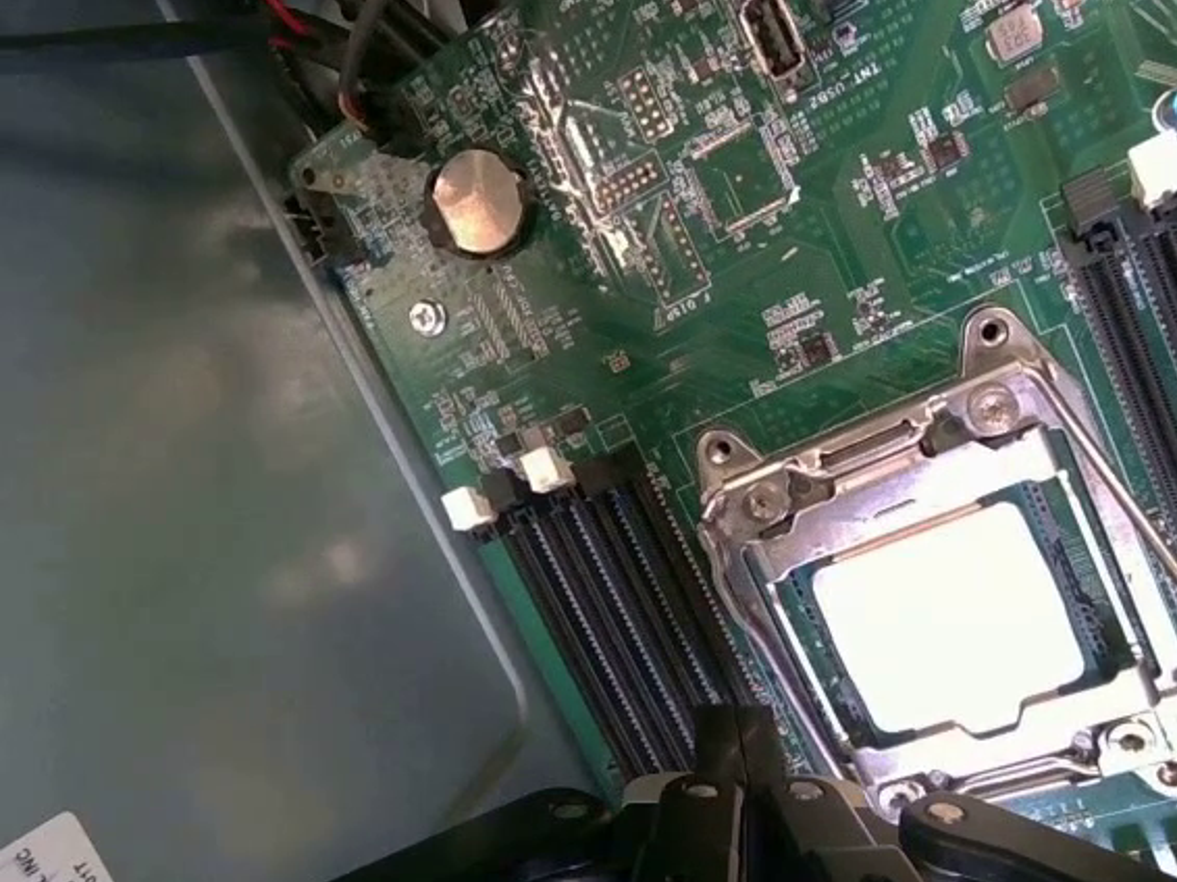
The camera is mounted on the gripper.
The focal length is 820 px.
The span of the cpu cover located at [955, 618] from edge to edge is 4 centimetres.
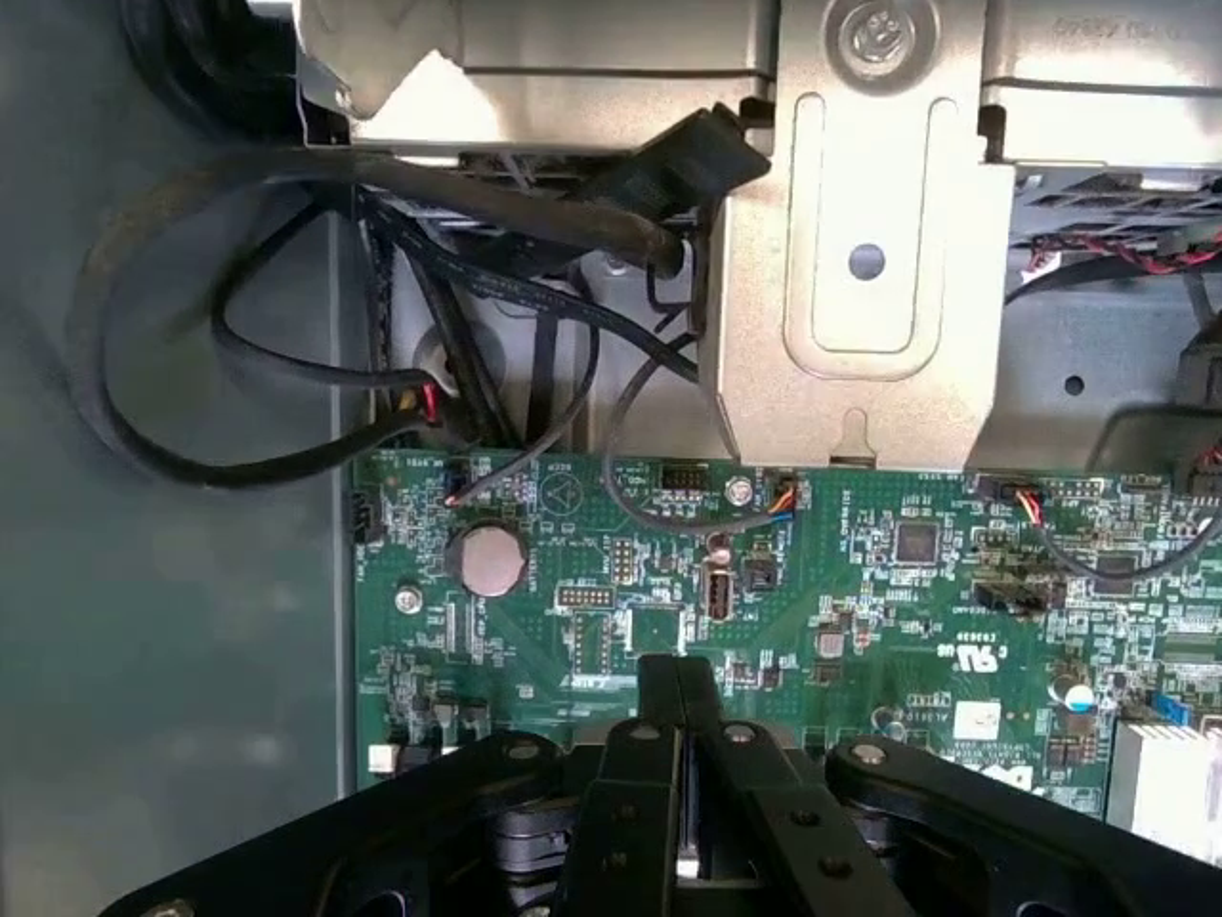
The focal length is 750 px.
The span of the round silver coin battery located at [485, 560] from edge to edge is 2 centimetres.
